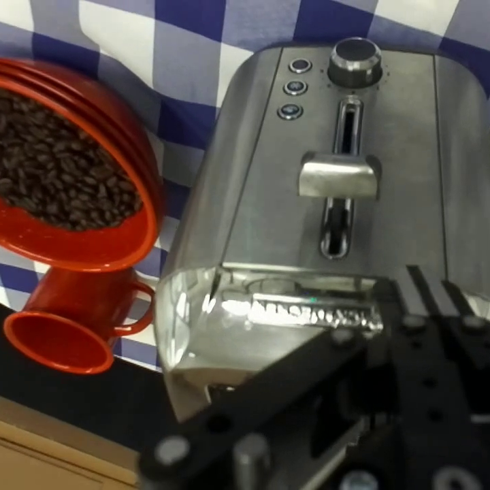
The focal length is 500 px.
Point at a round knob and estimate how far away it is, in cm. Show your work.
Position in the image: (356, 55)
Endpoints: (330, 62), (380, 62)
Size in pixels = 380 - 330 = 50 px
True size ≈ 2.4 cm
Distance from the camera = focal length * true size / size in pixels = 500 * 2.4 / 50 = 24.0 cm
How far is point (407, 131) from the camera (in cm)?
22.5
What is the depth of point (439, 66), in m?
0.257
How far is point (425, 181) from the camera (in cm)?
20.7
